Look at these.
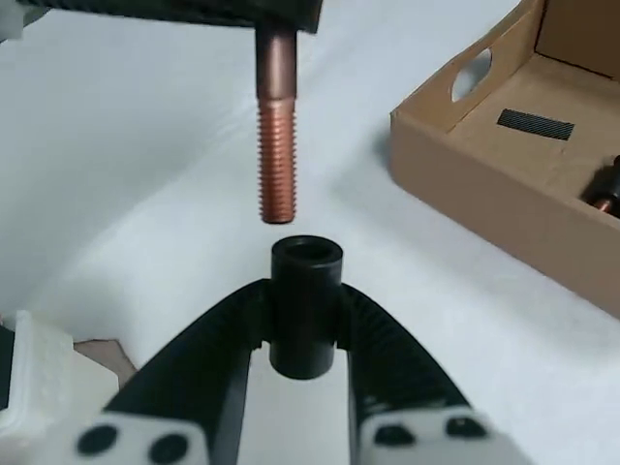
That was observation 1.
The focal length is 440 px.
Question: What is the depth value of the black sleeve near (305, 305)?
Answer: Around 12.7 cm

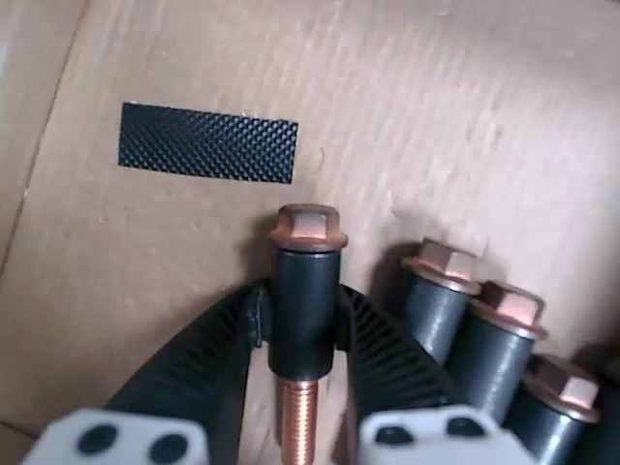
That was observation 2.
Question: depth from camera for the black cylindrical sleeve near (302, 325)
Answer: Around 11.6 cm

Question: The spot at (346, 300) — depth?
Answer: Around 11.9 cm

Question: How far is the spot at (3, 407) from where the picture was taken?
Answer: Around 13.6 cm

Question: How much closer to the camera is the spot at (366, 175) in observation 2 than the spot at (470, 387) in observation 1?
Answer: 10.6 cm

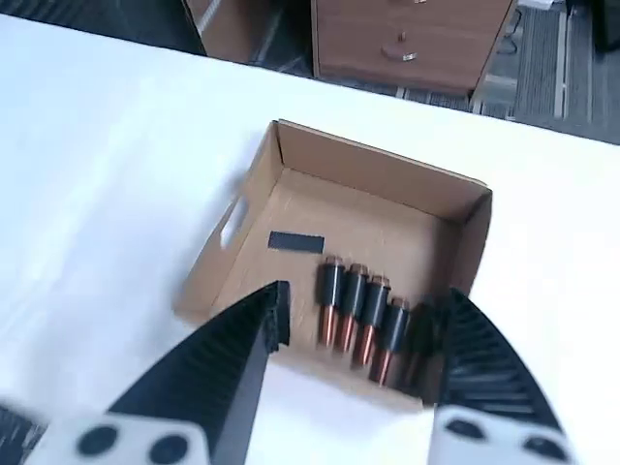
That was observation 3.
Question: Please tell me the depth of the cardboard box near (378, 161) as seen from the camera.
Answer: Around 36.2 cm

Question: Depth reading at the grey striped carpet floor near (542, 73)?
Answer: Around 135.0 cm

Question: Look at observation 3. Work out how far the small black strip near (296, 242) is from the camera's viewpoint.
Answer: Around 39.1 cm

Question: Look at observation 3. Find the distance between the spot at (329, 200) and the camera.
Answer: Around 40.7 cm

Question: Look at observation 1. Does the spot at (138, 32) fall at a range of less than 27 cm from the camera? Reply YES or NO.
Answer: NO

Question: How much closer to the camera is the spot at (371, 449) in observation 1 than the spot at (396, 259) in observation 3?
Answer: 30.7 cm

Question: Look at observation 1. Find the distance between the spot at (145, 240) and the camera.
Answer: Around 32.5 cm

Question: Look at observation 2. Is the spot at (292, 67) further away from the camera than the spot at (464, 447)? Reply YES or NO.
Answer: YES

